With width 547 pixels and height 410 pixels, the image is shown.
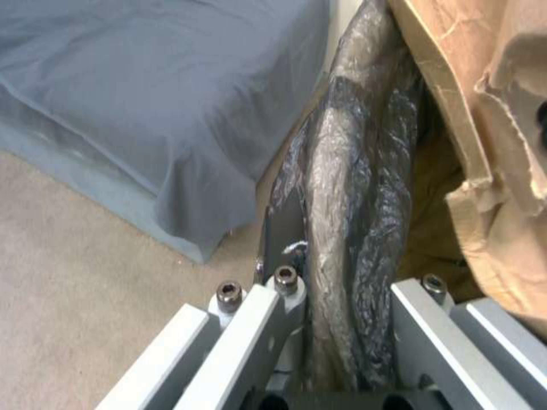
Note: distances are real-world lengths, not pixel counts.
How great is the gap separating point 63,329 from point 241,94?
0.516 meters

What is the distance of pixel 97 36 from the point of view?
62.0 cm

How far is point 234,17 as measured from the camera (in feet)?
2.156

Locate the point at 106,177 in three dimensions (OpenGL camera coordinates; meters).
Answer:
(-0.373, 0.051, -0.619)

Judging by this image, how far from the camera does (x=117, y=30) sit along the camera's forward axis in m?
0.634

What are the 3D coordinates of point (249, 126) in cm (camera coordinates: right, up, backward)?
(-4.9, 12.1, -55.2)

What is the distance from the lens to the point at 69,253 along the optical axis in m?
0.686

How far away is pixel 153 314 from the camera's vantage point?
59.2 cm

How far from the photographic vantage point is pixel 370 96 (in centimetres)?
13.0

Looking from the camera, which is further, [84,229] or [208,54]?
[84,229]

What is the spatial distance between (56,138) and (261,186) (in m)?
0.466

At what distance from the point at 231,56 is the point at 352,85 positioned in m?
0.478

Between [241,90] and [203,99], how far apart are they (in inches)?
3.15

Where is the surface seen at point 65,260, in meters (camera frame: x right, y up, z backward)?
(-0.506, -0.094, -0.674)

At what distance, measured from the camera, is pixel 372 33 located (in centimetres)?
13.4

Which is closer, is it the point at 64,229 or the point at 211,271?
the point at 211,271

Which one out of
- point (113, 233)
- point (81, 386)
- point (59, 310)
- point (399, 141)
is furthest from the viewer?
point (113, 233)

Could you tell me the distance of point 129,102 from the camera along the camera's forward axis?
471 mm

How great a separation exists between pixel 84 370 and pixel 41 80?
418 mm

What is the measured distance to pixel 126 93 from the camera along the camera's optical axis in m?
0.486

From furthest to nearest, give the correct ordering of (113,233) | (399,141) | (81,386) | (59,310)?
(113,233) > (59,310) > (81,386) > (399,141)

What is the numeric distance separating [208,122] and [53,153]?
1.718 feet

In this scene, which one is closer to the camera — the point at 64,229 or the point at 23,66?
the point at 23,66
